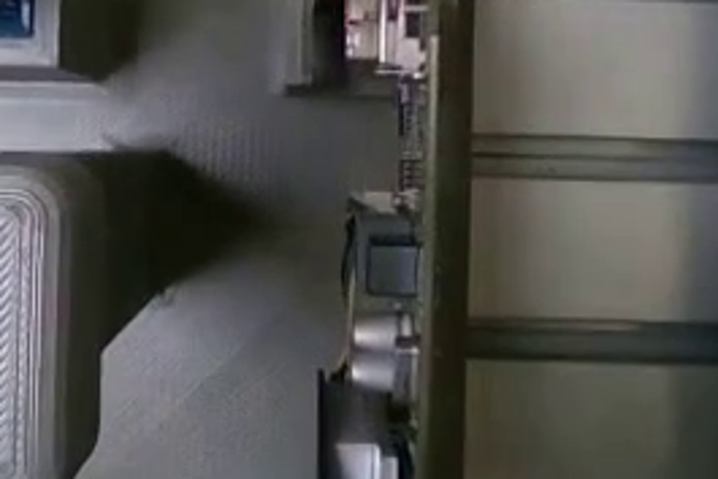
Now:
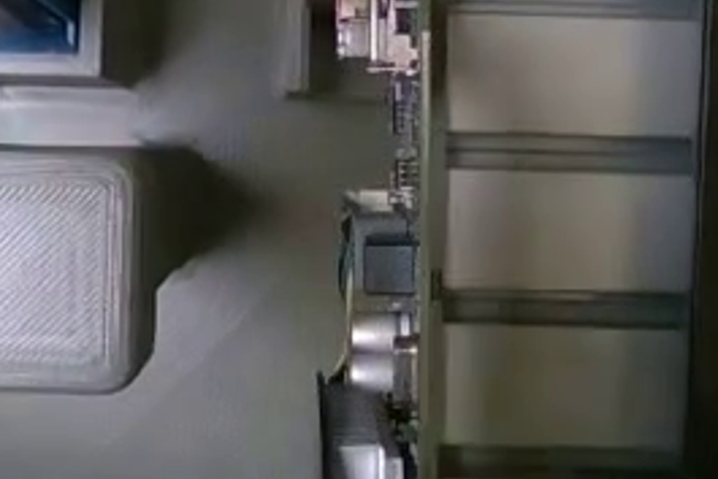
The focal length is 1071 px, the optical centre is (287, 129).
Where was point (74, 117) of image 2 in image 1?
[35, 117]
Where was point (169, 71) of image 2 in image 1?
[147, 63]
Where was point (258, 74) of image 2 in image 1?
[253, 66]
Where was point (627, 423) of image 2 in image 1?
[684, 477]
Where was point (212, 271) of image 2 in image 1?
[198, 298]
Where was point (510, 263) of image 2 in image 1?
[543, 289]
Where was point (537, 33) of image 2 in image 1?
[579, 19]
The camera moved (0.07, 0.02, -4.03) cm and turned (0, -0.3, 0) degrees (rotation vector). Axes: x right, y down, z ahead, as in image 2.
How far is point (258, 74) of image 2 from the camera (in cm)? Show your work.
In image 1: (253, 66)
Lens distortion: small
Corrected for the turn = (253, 66) rotated by (0, 0.3, 0) degrees = (259, 66)
Shift in y = 66 - 74 = -8 px, too small to triangulate
Depth ≈ 26.8 cm
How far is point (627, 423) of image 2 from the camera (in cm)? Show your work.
In image 1: (684, 477)
Lens distortion: small
Corrected for the turn = (684, 477) rotated by (0, 0.3, 0) degrees = (690, 478)
Shift in x = 690 - 627 = 63 px
Pixels from centre = 690 - 287 = 403 px
Depth = (focal length × move right - pixels from centre × move ahead) / shift = (1071 × 0.07 - 403 × (-4.03)) / 63 = (74.97 - (-1624.09)) / 63 = 1699.06 / 63 = 27.0 cm
